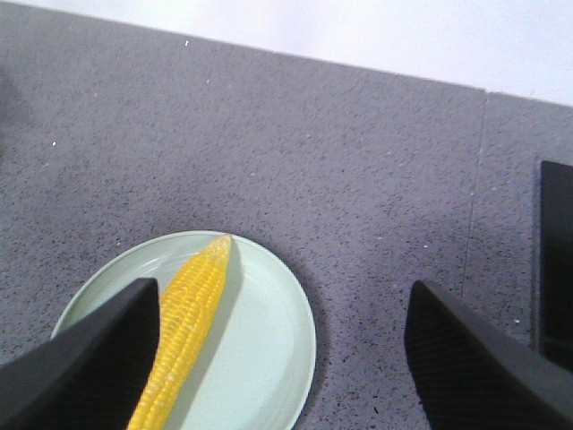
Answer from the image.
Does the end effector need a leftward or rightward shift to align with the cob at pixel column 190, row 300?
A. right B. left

B.

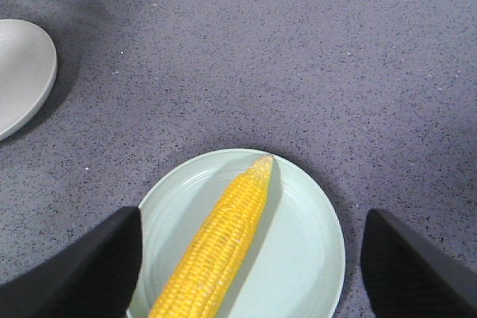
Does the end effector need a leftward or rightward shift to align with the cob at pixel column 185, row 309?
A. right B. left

B.

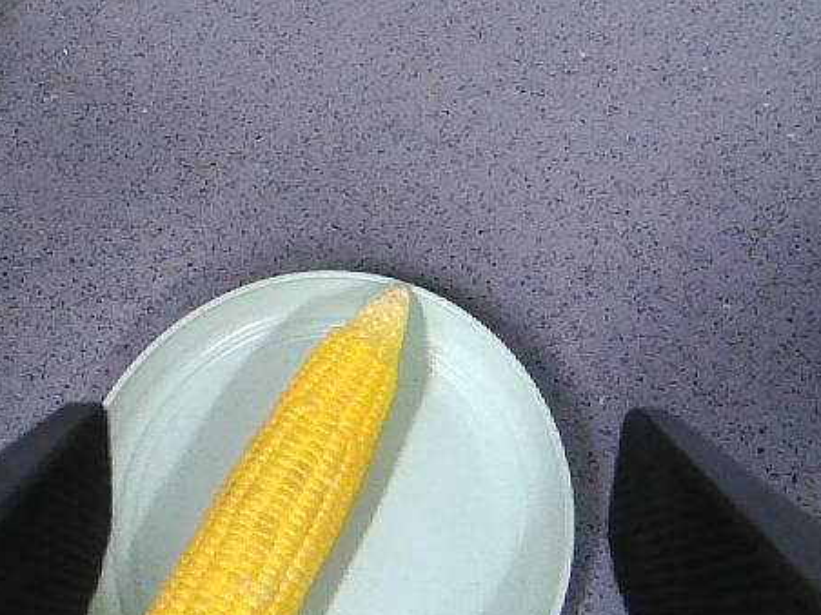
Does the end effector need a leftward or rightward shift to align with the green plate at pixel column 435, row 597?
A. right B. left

A.

